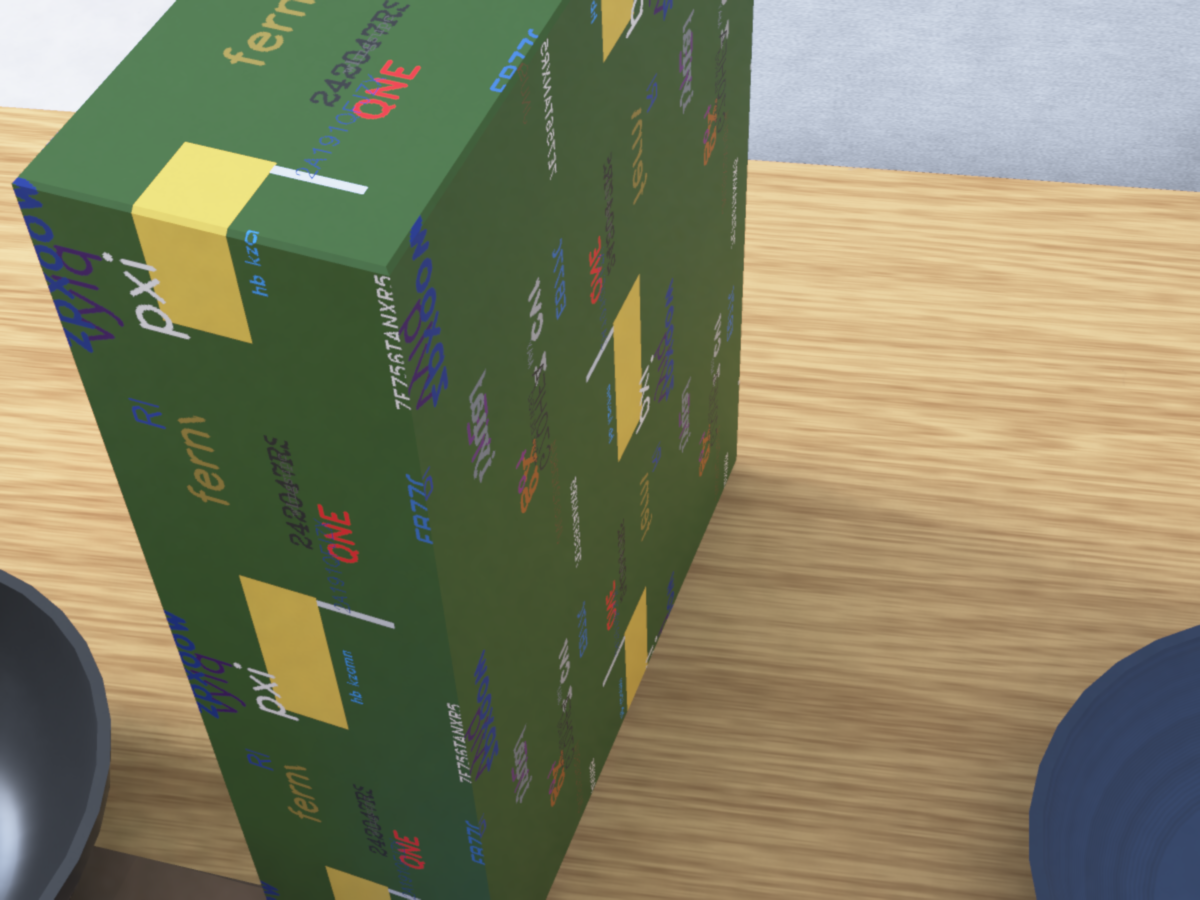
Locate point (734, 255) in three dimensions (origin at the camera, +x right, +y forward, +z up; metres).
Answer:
(0.033, 0.439, 0.047)

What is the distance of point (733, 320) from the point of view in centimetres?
45.7

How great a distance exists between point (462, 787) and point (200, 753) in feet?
0.438

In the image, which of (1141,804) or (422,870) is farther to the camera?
(1141,804)

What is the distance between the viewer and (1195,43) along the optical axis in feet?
5.574

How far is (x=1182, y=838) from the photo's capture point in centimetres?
42.1

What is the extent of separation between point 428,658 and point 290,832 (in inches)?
3.70

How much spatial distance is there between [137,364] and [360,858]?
0.145 m

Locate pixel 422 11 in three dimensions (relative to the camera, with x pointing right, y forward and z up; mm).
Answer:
(-28, 280, 68)

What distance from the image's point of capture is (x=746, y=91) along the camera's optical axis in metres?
0.408

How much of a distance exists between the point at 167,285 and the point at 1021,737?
0.267 m

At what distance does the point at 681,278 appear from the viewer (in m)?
0.394

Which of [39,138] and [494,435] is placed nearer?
[494,435]

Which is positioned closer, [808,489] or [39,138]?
[808,489]

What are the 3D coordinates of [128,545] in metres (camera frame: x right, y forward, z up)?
(-0.130, 0.496, -0.026)

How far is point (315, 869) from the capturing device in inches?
15.48

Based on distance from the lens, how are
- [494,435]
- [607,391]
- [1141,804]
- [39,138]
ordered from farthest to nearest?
[39,138], [1141,804], [607,391], [494,435]

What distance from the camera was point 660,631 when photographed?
46.7 cm

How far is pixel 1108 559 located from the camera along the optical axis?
482mm

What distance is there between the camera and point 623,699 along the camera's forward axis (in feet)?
1.461

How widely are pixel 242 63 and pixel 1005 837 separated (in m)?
0.264

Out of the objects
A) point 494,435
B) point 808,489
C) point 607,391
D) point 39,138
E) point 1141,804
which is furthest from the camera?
point 39,138

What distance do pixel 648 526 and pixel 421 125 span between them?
0.589ft
